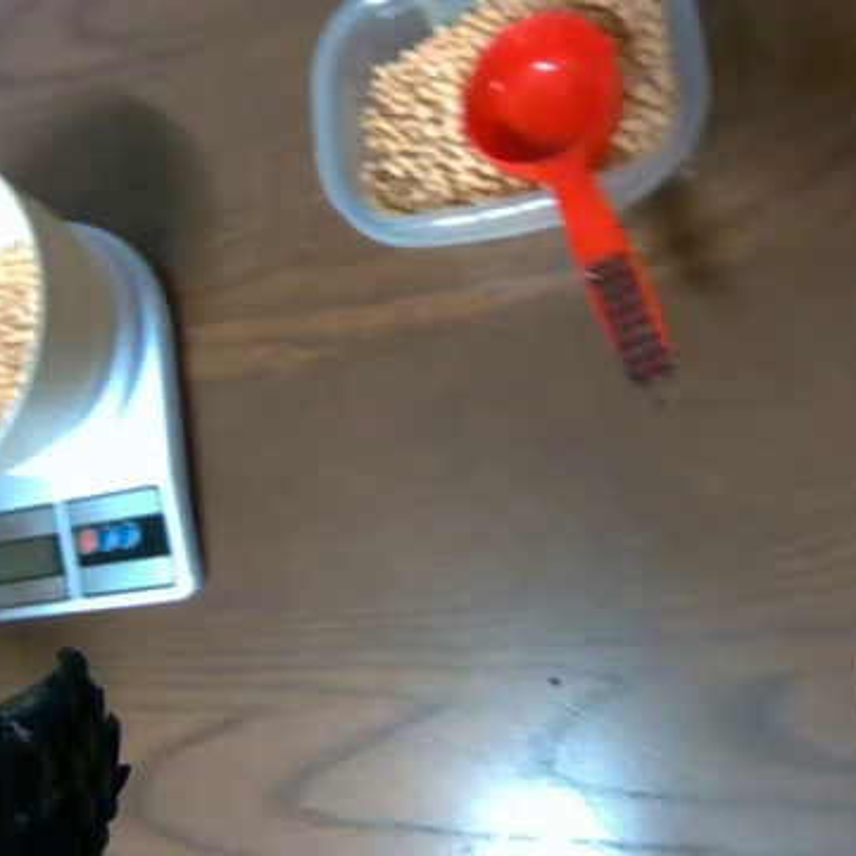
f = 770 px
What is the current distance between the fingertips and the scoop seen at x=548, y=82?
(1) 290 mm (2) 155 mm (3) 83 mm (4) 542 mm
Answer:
1
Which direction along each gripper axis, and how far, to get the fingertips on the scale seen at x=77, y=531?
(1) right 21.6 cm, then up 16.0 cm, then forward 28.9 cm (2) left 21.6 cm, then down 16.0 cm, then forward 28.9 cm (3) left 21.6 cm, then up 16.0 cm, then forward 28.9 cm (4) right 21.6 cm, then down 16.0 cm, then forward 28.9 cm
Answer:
2
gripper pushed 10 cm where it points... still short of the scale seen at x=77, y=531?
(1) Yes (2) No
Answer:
1
